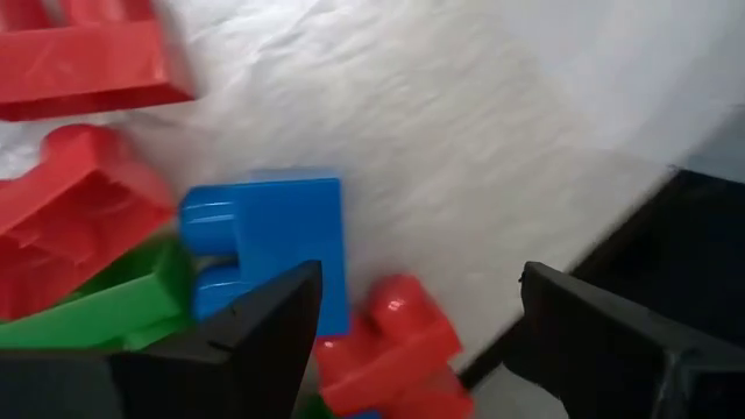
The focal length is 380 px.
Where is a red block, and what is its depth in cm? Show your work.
Pixel: (89, 203)
Opposite edges: (27, 173), (98, 271)
Span in pixels = √((98 - 27)² + (271 - 173)²) = 121 px
Actual span ≈ 3.7 cm
Distance = focal length · actual span / span in pixels = 380 · 3.7 / 121 = 11.6 cm
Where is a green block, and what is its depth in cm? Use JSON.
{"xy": [125, 310], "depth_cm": 13.3}
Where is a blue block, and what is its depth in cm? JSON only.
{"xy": [264, 220], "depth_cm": 13.6}
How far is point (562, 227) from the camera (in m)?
0.20
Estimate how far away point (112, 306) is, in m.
0.13
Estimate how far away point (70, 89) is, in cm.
10.7
